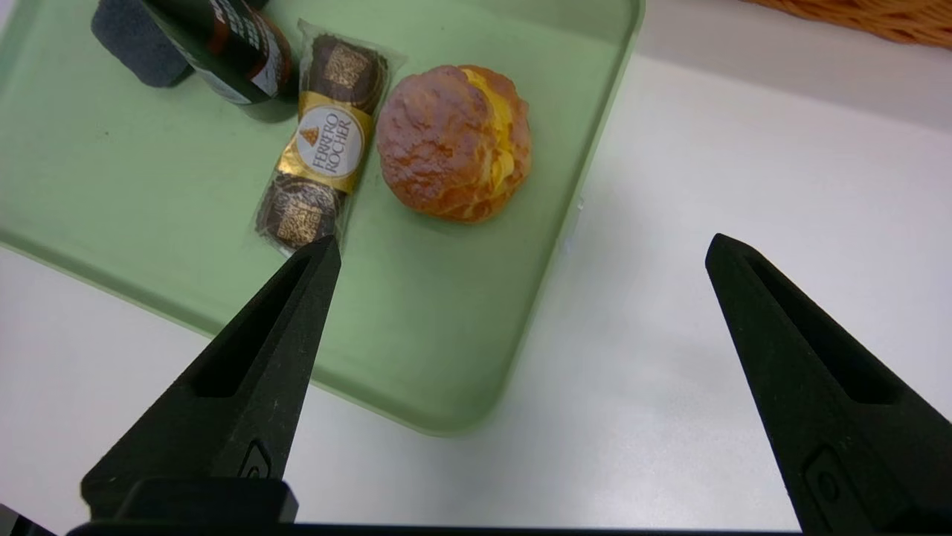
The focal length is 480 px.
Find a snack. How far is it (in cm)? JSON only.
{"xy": [454, 140], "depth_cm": 20.7}
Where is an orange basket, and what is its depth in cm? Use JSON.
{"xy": [917, 24], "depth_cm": 22.4}
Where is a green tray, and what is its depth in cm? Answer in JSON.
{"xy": [137, 162], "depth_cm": 29.5}
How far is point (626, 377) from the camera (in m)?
0.241
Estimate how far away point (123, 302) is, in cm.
28.7
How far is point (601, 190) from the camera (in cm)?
25.4
